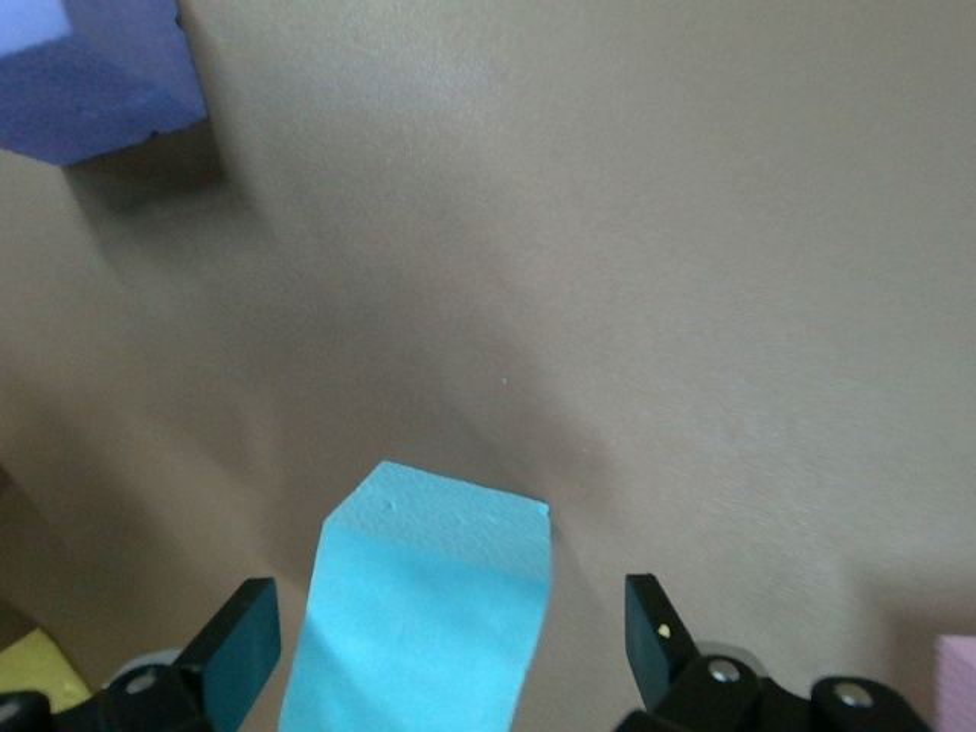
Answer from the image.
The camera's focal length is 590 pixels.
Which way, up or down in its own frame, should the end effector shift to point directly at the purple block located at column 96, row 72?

Up

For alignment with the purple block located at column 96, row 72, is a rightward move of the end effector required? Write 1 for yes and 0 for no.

0

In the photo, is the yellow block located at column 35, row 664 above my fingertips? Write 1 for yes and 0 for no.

0

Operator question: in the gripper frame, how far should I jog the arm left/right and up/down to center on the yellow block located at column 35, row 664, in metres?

Left by 0.16 metres, down by 0.05 metres

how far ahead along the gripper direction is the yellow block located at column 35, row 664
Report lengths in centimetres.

5 centimetres

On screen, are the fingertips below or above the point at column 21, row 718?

Above

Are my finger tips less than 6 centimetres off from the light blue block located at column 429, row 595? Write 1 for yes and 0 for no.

1

